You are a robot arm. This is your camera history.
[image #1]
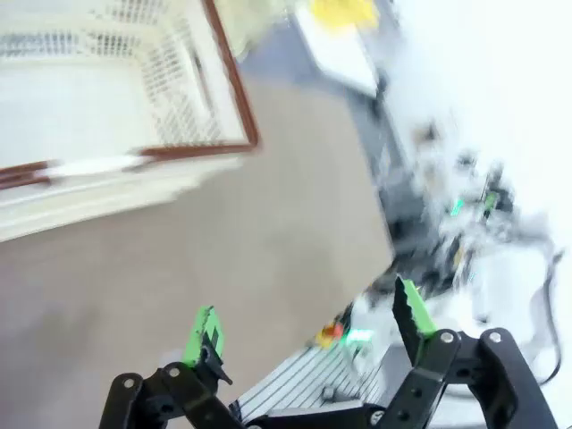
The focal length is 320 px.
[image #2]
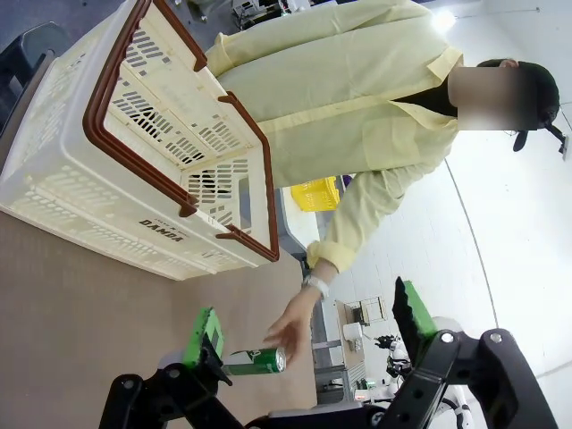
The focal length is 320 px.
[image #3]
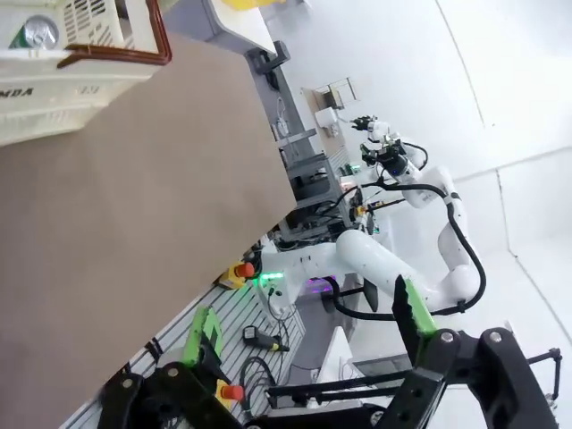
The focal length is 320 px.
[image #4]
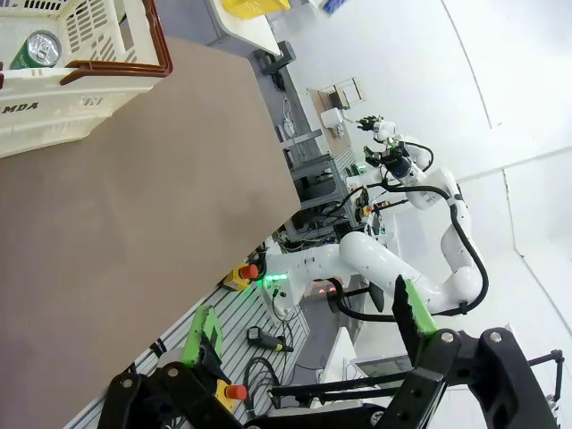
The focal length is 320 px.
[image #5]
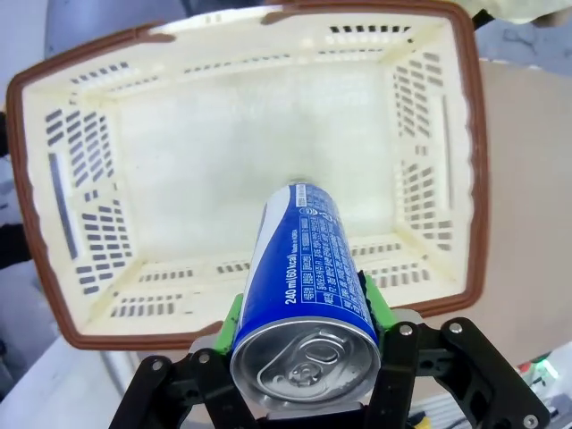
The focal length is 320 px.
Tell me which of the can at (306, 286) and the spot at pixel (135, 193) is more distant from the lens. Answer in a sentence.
I think the spot at pixel (135, 193).
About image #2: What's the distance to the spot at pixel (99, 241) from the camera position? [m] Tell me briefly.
Depth: 0.373 meters.
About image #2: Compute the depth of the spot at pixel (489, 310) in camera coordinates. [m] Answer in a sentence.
It's about 3.918 meters away.
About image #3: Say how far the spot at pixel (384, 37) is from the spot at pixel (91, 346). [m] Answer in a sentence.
It comes to 4.833 meters.
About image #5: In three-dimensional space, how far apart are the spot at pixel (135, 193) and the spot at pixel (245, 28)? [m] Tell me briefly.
Around 0.284 meters, point to point.
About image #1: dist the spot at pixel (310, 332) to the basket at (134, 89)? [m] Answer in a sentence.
It's about 0.589 meters.
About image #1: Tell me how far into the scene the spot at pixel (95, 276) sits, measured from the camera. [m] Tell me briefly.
Approximately 0.363 meters.
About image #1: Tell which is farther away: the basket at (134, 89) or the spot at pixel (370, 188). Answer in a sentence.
The spot at pixel (370, 188) is deeper.
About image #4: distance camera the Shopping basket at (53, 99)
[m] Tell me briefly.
About 0.247 meters.
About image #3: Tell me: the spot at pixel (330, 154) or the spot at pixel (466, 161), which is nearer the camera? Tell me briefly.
The spot at pixel (330, 154), it seems.
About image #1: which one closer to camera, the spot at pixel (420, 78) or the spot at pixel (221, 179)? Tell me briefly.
Closer: the spot at pixel (221, 179)
